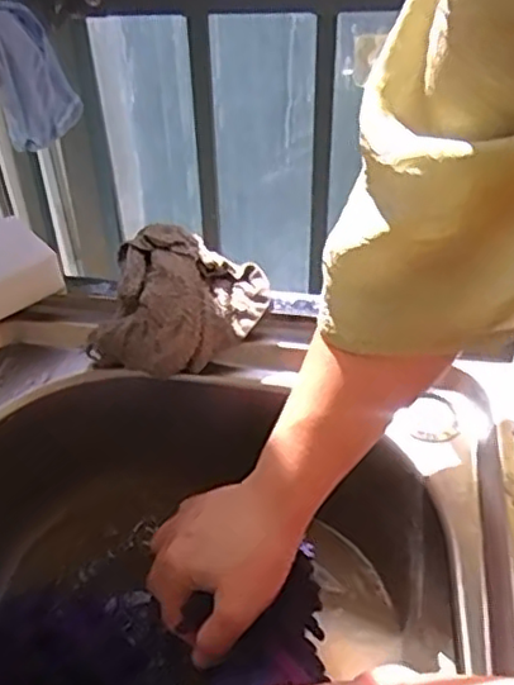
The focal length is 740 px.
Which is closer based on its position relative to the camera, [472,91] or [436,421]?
[472,91]

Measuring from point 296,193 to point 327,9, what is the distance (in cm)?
31.0

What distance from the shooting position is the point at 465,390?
1.575 ft

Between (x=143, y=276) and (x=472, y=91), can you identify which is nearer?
(x=472, y=91)

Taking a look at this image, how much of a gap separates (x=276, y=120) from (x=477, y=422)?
562 millimetres

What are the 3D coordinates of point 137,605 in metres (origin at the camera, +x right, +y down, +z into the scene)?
(-0.082, 0.176, 0.503)

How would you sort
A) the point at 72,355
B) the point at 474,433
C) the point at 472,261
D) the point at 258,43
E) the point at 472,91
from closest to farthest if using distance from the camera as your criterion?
the point at 472,91 → the point at 472,261 → the point at 474,433 → the point at 72,355 → the point at 258,43

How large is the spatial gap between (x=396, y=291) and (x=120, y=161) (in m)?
0.763

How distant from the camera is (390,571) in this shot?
1.657ft

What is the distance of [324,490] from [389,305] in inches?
4.47

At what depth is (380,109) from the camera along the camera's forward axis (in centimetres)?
34.4

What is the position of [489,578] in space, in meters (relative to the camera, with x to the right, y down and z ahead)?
(0.116, 0.119, 0.400)

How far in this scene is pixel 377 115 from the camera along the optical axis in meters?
0.344

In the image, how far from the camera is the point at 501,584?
394 mm

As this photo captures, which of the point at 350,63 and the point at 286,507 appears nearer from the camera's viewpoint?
the point at 286,507

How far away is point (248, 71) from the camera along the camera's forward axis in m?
0.876

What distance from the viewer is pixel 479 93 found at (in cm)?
31.4

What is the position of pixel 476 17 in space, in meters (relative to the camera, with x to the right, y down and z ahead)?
(0.084, -0.126, 0.290)

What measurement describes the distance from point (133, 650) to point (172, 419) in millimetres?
246

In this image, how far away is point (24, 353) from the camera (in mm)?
524

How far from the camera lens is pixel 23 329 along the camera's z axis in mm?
523

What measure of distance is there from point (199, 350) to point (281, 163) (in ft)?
1.746

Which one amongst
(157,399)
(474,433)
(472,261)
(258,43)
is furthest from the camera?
(258,43)
